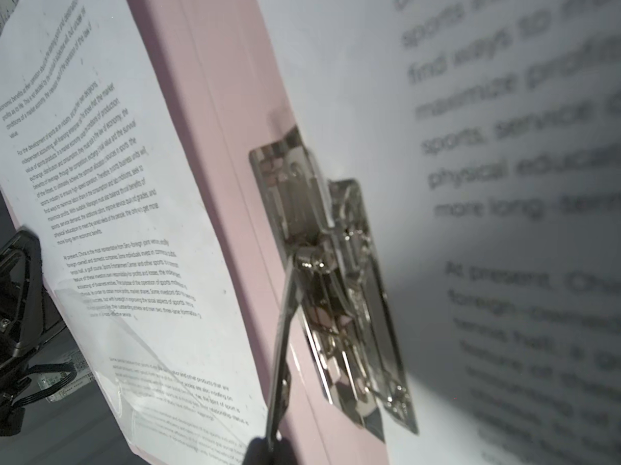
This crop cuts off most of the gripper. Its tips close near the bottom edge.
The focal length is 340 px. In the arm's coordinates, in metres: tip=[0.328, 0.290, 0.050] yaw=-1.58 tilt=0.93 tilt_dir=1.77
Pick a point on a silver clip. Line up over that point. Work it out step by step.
Silver clip: pixel (330, 260)
Spot straight below the gripper: (350, 387)
Error right in the image ≈ -0.012 m
Error up in the image ≈ 0.042 m
Image right, in the arm's axes = (cos(yaw), sin(yaw)) = (cos(-1.58), sin(-1.58)) = (-0.009, -1.000)
Image up, in the arm's axes = (-sin(yaw), cos(yaw)) = (1.000, -0.009)
Move = error right * image right + error up * image up = -0.012 * (-0.009, -1.000) + 0.042 * (1.000, -0.009) = (0.042, 0.012) m
Target = tip + move = (0.328, 0.290) + (0.042, 0.012) = (0.370, 0.302) m
Distance to move = sqrt(0.042^2 + 0.012^2) = 0.044 m
Lined up before moving (within 0.02 m)? 0.044 >= 0.02, so no
